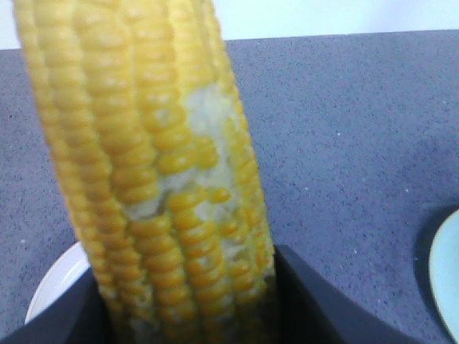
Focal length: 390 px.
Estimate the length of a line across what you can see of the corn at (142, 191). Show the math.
Actual span: about 4.3 cm
Endpoints: (69, 210), (256, 163)
Span in pixels = sqrt((256 - 69)^2 + (210 - 163)^2) = 193 px
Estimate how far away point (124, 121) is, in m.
0.074
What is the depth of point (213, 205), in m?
0.083
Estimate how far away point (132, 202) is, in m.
0.079
